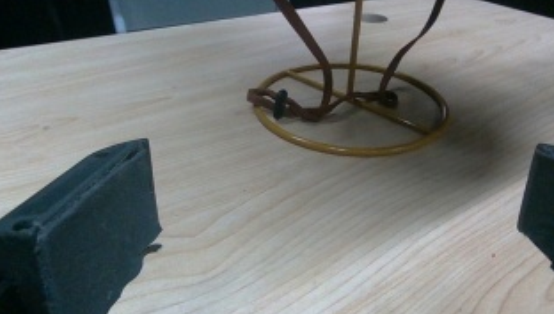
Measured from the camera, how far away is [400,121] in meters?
0.289

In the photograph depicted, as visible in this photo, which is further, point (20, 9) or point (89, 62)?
point (20, 9)

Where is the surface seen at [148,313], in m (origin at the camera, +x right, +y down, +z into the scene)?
(-0.054, 0.065, 0.167)

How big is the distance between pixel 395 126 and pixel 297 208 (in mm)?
116

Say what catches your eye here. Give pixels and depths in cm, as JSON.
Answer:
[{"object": "thin upright rod", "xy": [356, 29], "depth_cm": 28.5}]

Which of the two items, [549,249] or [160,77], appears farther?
[160,77]

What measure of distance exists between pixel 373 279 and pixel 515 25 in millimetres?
508

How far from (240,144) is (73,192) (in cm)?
20.7

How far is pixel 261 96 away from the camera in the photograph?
315mm

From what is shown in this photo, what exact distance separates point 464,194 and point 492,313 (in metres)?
0.080

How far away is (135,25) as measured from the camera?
1.662 m

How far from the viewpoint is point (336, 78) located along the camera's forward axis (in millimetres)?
361

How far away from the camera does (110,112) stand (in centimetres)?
31.2

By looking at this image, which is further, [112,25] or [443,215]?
[112,25]

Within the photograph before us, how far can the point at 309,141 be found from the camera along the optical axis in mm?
265

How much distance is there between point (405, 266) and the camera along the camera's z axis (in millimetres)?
181

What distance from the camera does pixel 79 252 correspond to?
0.207 feet

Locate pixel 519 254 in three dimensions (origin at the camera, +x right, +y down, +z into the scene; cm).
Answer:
(12.0, 4.9, 18.4)
